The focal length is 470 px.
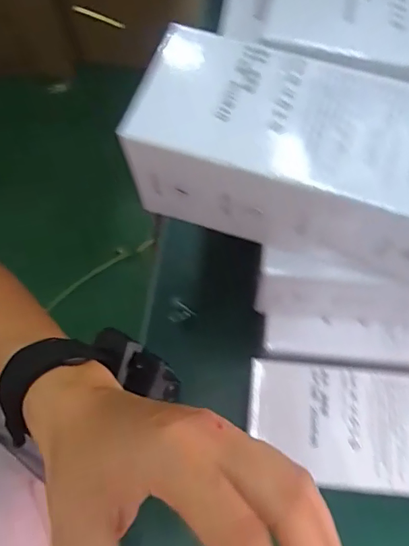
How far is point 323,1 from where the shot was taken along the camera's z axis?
0.766ft

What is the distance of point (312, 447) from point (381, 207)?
0.551ft

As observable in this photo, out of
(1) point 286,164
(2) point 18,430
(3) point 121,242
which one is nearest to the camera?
(1) point 286,164

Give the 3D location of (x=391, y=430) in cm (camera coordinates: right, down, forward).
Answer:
(11.7, 9.8, 29.0)

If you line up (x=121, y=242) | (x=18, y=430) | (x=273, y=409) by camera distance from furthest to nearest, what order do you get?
(x=121, y=242) → (x=273, y=409) → (x=18, y=430)

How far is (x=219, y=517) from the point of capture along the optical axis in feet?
0.570

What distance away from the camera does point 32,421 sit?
24.1cm

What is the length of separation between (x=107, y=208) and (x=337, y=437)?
1052mm

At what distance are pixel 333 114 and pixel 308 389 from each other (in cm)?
17.5

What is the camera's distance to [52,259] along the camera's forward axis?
125.5 centimetres

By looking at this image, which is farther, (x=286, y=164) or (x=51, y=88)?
(x=51, y=88)

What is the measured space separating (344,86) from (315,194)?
0.191 feet

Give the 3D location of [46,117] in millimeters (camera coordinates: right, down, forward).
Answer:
(-491, -490, 1497)

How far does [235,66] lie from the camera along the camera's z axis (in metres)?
0.222

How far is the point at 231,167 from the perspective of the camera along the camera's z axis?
0.666 ft

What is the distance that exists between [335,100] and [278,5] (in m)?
0.066

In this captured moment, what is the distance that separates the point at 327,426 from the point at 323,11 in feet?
0.779

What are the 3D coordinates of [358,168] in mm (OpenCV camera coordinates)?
(66, -45, 196)

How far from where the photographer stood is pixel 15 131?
4.932 ft

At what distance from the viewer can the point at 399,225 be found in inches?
7.76

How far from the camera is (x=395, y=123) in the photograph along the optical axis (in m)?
0.205

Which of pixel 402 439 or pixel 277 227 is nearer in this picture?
pixel 277 227

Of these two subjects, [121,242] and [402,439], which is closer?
[402,439]
